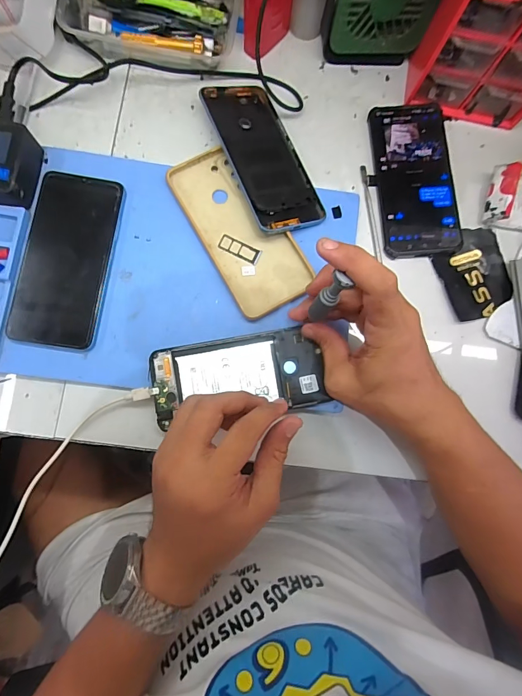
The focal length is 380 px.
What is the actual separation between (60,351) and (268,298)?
0.19 metres

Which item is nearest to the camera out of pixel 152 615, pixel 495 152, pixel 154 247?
pixel 152 615

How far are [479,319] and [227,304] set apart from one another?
0.25 metres

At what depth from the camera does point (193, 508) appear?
0.23 meters

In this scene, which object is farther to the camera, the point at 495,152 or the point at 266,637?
the point at 495,152

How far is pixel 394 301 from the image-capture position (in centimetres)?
23.6

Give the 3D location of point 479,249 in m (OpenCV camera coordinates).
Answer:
(0.226, -0.101, 0.388)

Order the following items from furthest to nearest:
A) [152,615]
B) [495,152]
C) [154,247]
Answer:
1. [495,152]
2. [154,247]
3. [152,615]

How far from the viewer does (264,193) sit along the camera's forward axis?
1.162 ft

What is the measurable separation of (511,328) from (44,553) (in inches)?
24.43

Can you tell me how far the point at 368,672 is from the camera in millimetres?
261

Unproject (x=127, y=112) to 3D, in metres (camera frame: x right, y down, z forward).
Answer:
(-0.138, -0.244, 0.389)

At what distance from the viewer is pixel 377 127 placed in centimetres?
40.0

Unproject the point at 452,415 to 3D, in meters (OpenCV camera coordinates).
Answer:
(0.148, 0.052, 0.290)

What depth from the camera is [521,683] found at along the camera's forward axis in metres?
0.22

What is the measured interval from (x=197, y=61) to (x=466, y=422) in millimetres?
427

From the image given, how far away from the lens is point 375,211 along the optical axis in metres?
0.39

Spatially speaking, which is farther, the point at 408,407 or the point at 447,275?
the point at 447,275

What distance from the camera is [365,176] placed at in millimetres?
396

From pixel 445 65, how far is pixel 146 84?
0.998 feet

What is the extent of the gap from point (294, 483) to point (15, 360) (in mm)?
395

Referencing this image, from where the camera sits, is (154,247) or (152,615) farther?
(154,247)

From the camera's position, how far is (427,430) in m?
0.28
